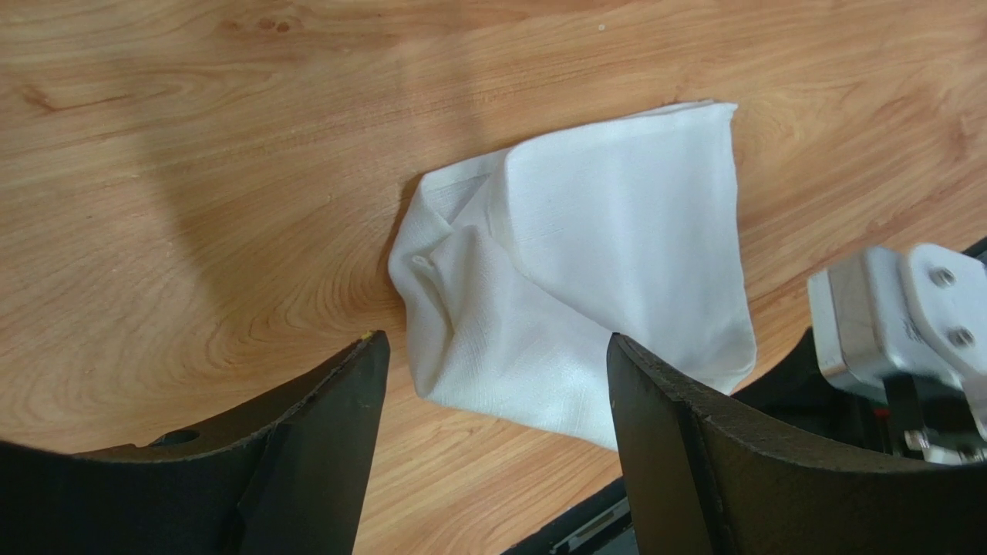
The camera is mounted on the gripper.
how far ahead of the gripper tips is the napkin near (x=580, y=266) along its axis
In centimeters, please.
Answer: approx. 9.3 cm
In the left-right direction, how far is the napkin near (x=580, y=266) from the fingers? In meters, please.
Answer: right: 0.041 m
